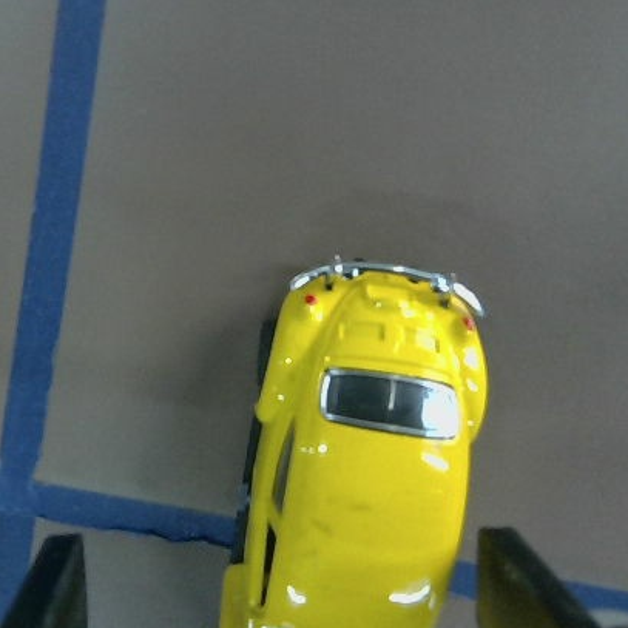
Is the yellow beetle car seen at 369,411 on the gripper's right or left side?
Right, no doubt.

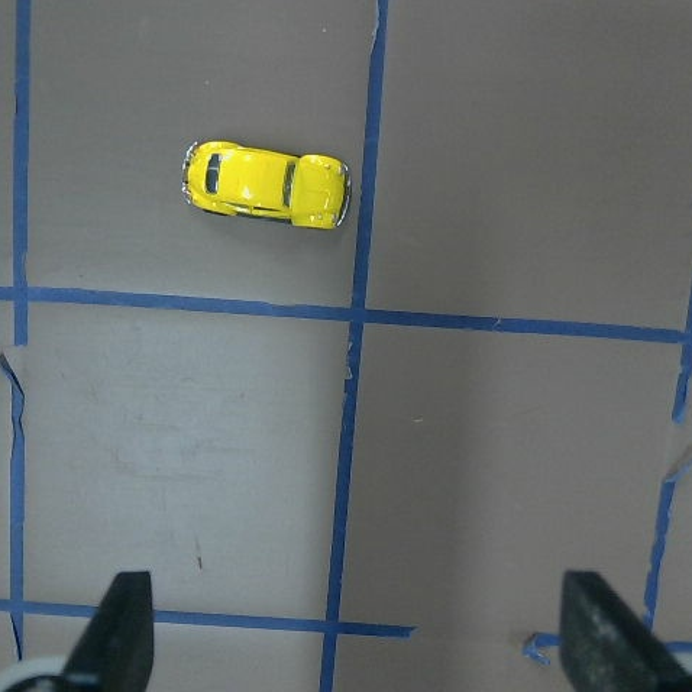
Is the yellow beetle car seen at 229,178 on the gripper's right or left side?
Left, no doubt.

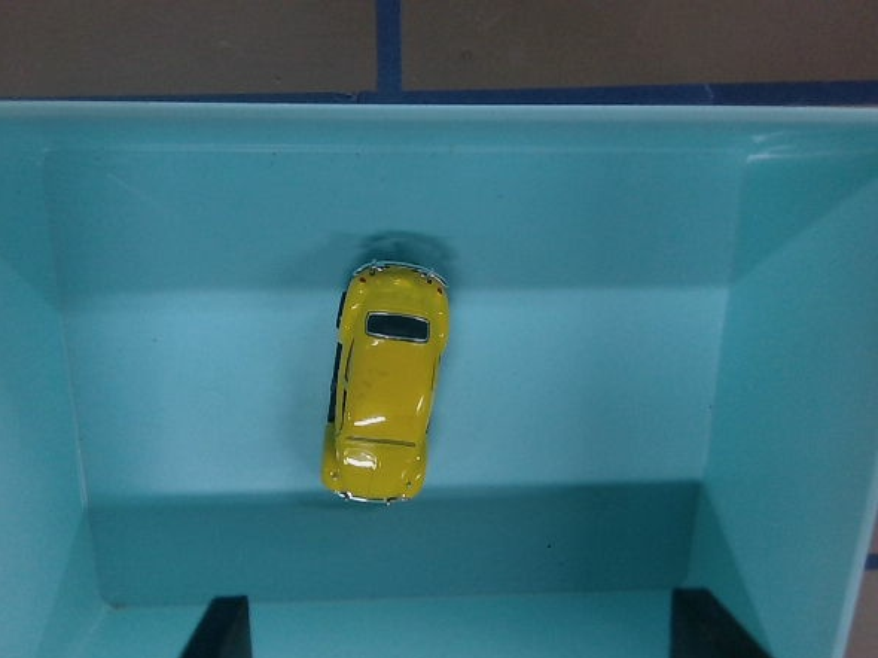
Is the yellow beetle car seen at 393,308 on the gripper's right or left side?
Left, no doubt.

